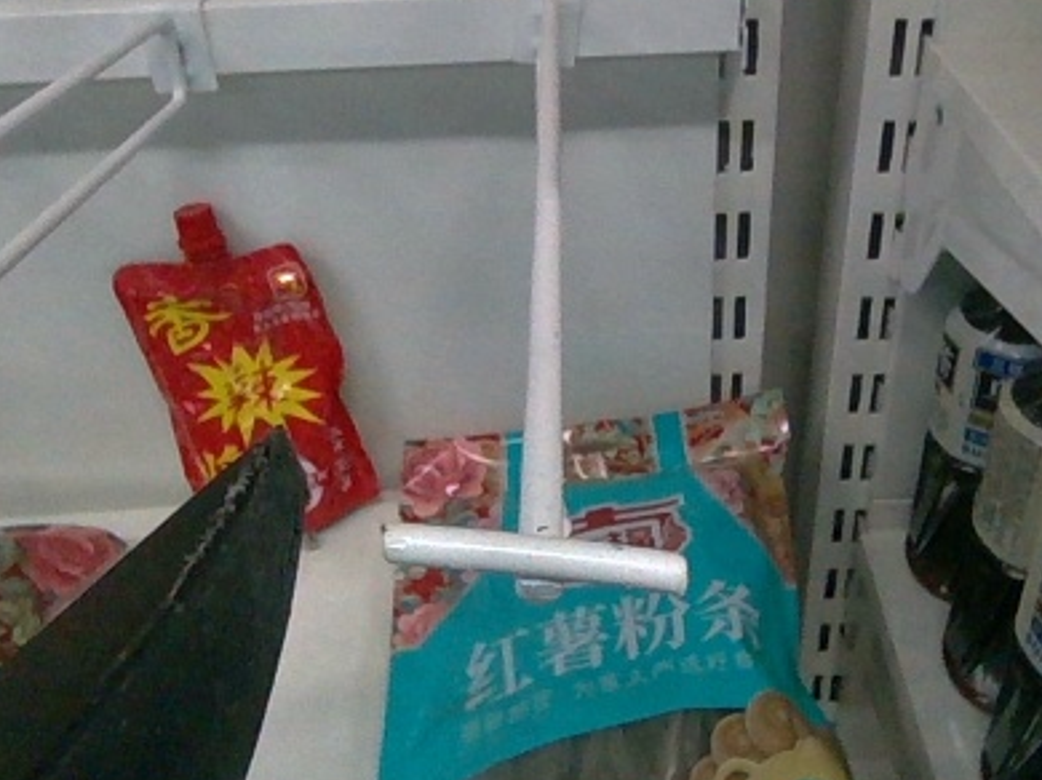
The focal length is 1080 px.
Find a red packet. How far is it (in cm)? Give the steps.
Position in the image: (233, 329)
Edges: (168, 400), (336, 336)
Size in pixels = √((336 − 168)² + (400 − 336)²) = 180 px
Real size ≈ 8.4 cm
Distance from the camera = focal length × real size ÷ size in pixels = 1080 × 8.4 ÷ 180 = 50.4 cm
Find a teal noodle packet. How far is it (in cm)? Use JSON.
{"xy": [602, 722], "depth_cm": 40.4}
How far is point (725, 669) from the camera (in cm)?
41.6
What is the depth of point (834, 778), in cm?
39.1
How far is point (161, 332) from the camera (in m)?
0.499
